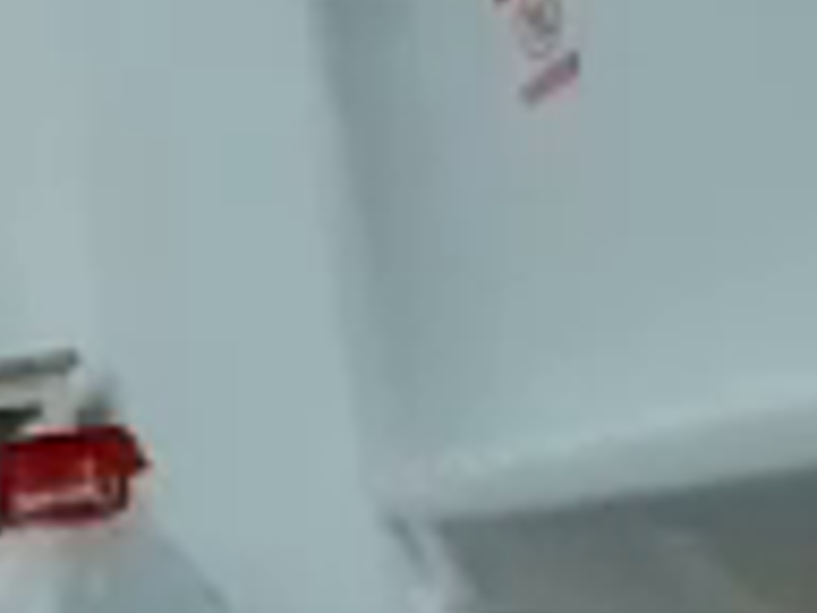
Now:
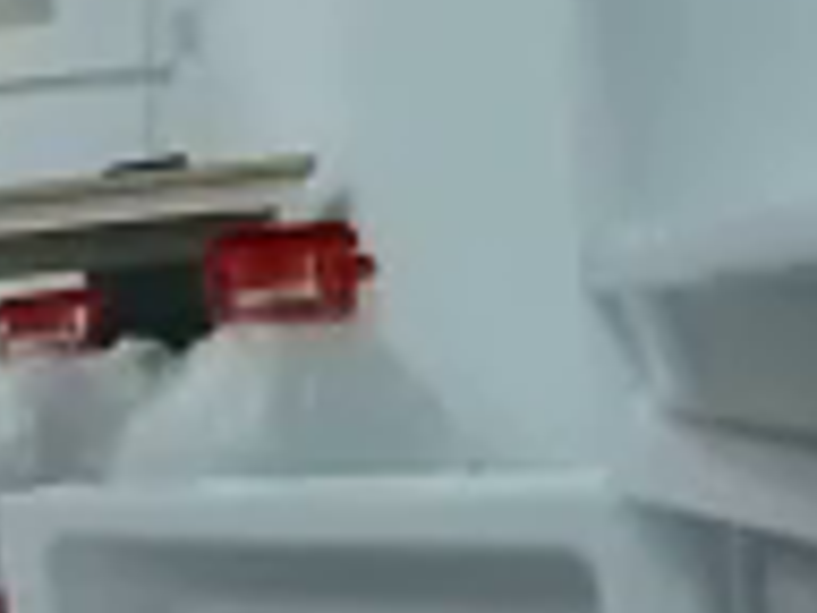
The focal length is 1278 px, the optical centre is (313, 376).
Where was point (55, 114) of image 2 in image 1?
out of view
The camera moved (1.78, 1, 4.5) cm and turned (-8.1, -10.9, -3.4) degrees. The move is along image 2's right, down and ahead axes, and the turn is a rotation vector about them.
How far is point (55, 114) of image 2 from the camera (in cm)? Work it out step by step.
Same point in image 1: out of view, so can't triangulate
Depth: about 442.1 cm
